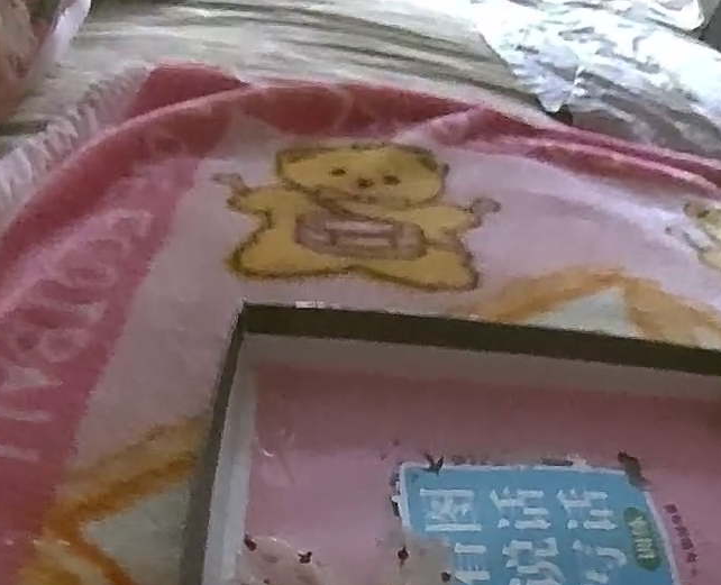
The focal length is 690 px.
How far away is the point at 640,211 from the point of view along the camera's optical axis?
582mm

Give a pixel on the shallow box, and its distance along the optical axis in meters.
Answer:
(511, 334), 0.353 meters

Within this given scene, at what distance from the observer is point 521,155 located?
2.081 feet

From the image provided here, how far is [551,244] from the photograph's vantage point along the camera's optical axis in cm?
50.1

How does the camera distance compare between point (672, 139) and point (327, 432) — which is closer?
point (327, 432)

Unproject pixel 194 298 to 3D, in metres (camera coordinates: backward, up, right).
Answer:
(-0.395, -0.001, -0.096)

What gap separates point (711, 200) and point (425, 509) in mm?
521

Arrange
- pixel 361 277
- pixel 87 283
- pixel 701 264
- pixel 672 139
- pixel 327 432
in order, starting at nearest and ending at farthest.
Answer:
pixel 327 432, pixel 87 283, pixel 361 277, pixel 701 264, pixel 672 139

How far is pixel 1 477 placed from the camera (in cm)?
27.6

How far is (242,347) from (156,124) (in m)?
0.291

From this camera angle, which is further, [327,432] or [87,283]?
[87,283]

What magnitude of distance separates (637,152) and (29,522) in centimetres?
64.5

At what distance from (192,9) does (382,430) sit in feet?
3.003

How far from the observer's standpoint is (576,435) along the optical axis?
13.33 inches

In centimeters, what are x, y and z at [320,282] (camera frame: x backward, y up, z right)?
(-42.0, 0.6, -2.4)

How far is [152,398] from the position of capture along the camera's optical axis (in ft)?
1.073

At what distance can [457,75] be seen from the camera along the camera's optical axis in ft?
2.817

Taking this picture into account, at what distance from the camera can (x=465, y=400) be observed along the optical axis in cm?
34.8
